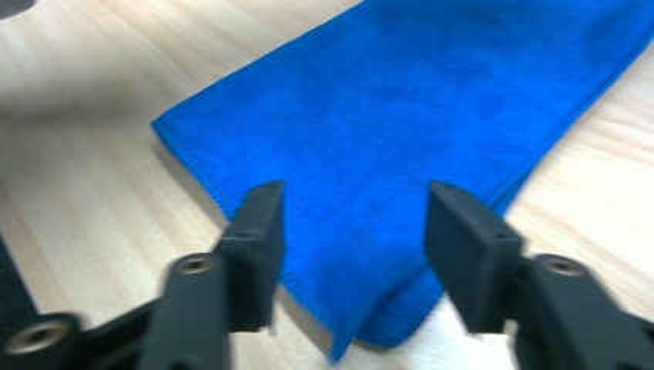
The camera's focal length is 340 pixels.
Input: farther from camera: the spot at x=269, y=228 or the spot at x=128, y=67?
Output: It's the spot at x=128, y=67.
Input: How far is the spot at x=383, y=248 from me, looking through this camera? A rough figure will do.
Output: Roughly 138 millimetres from the viewpoint.
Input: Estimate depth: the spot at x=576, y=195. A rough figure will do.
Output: I'd say 154 millimetres.
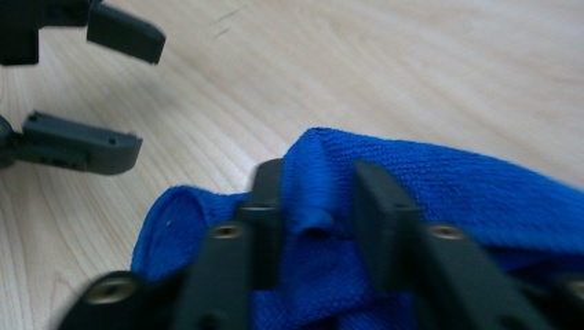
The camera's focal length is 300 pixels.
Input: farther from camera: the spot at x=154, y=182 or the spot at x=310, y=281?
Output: It's the spot at x=154, y=182.
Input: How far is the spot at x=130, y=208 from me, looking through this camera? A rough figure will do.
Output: Roughly 161 millimetres from the viewpoint.
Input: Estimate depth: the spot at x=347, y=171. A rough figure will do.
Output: I'd say 111 millimetres.
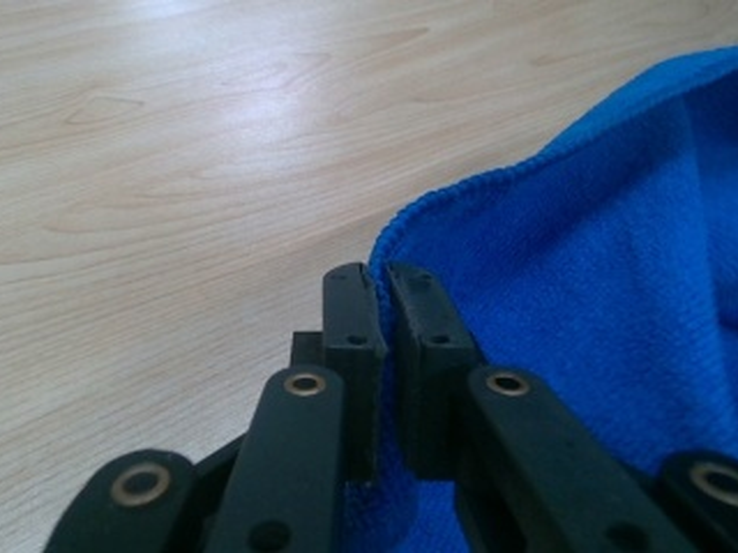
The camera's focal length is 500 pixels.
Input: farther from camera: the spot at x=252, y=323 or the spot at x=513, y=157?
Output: It's the spot at x=513, y=157.
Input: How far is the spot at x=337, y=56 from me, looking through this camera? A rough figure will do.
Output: Roughly 257 millimetres from the viewpoint.
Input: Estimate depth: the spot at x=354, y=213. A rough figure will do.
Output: I'd say 192 millimetres.
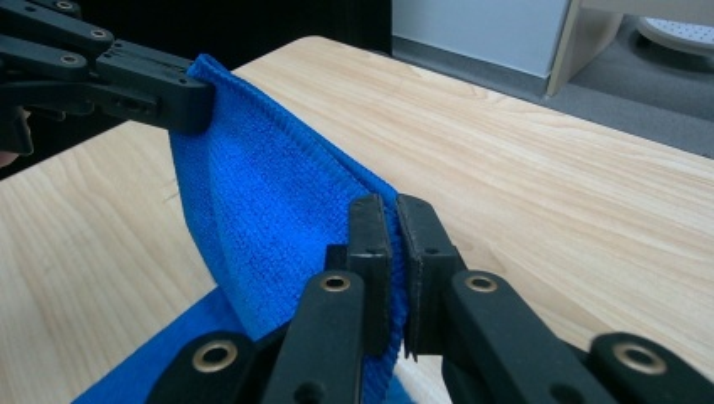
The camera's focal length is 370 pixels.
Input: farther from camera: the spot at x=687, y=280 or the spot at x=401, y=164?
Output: It's the spot at x=401, y=164.
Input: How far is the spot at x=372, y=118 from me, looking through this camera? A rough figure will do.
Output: Roughly 366 millimetres from the viewpoint.
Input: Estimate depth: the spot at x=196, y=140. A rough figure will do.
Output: I'd say 156 millimetres.
